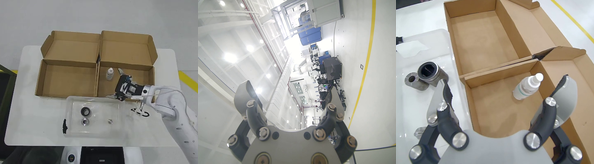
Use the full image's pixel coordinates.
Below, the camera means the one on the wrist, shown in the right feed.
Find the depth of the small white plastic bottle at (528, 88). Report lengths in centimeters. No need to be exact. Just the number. 20
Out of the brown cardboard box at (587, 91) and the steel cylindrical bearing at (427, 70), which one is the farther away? brown cardboard box
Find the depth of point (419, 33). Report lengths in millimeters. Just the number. 371
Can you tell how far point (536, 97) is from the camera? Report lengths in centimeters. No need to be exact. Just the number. 30
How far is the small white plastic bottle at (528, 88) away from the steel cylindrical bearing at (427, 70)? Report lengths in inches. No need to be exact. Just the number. 10
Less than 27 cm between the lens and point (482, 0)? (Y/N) N
